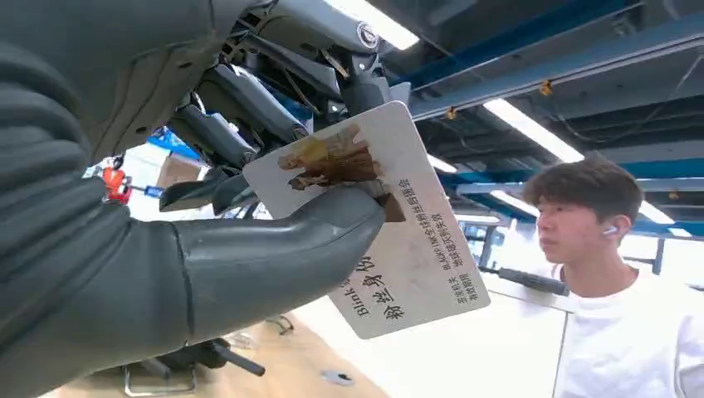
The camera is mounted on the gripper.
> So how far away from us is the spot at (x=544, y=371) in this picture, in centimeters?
About 41.1 centimeters from the camera.
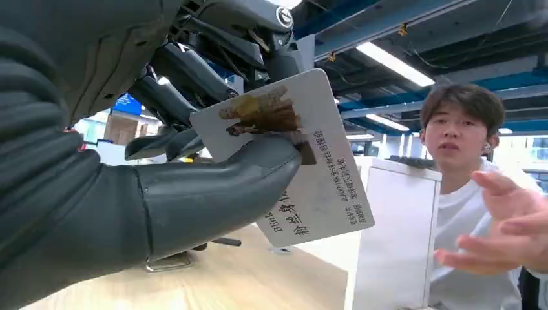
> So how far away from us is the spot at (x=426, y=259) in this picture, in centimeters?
About 49.9 centimeters from the camera.
